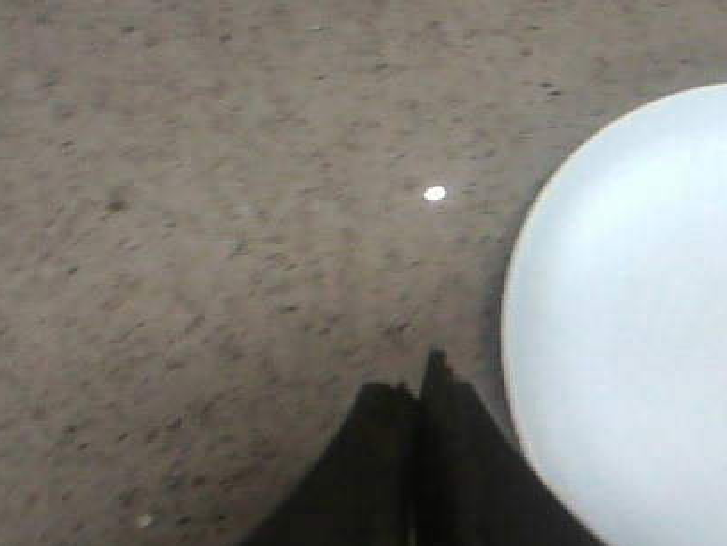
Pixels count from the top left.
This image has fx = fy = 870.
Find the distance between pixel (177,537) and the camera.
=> Around 236mm.
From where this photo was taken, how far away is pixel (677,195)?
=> Roughly 271mm.
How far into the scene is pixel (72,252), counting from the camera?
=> Its depth is about 264mm.
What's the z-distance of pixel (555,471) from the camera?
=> Roughly 236mm.
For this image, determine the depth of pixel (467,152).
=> The depth is 280mm.
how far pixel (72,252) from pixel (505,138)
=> roughly 138mm
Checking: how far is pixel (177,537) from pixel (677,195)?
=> I get 178mm.
